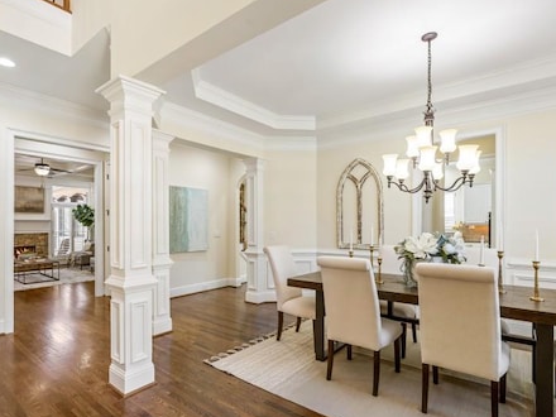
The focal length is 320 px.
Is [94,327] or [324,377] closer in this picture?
[324,377]

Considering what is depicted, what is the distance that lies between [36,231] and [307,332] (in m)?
8.97

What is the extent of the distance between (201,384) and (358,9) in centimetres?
311

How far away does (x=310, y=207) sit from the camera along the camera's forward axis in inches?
211

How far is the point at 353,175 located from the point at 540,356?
3.29m

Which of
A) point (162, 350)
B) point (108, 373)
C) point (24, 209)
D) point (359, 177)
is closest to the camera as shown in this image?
point (108, 373)

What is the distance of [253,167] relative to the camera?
17.1ft

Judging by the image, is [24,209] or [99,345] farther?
[24,209]

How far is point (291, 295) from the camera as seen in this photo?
3.49 meters

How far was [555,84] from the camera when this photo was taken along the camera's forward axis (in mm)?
3712

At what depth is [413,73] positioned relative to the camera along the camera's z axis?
371 centimetres

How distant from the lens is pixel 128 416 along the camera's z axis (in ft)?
6.22

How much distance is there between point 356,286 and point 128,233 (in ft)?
5.79

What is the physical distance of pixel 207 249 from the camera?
594cm

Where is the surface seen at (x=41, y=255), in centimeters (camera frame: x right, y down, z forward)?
(-659, 132, 802)

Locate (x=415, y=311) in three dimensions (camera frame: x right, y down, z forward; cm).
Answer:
(137, 106, 336)

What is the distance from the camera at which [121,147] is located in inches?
90.7

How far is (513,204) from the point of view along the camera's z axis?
3962 mm

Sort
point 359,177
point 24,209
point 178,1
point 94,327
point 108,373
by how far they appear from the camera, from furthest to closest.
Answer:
point 24,209 > point 359,177 > point 94,327 > point 108,373 > point 178,1

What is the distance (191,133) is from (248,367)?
2.89 m

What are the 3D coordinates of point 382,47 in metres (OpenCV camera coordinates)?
(0.92, -1.45, 3.13)

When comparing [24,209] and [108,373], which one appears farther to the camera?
[24,209]

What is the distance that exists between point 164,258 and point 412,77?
3.51m
